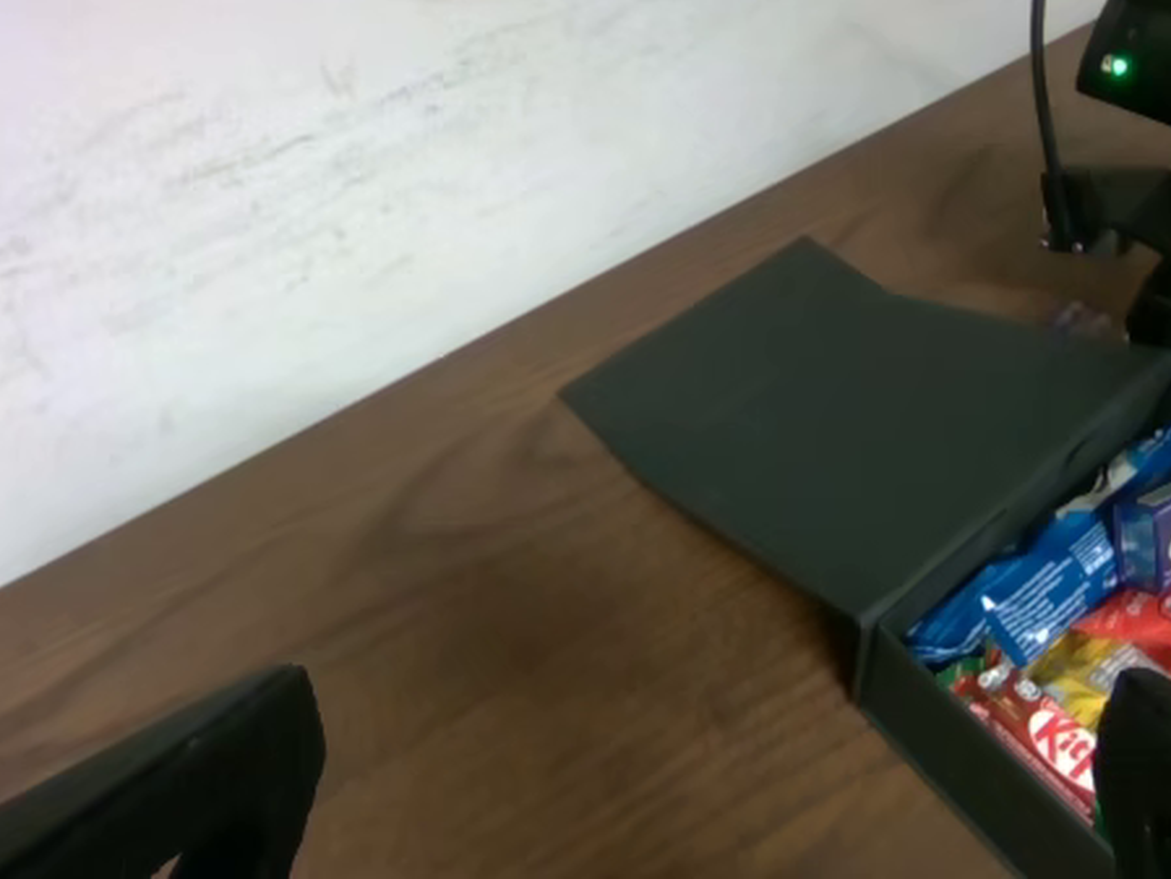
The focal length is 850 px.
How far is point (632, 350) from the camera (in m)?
0.53
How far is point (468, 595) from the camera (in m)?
0.43
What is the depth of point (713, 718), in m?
0.38
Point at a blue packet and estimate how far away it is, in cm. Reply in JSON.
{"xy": [1039, 588], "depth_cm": 35.3}
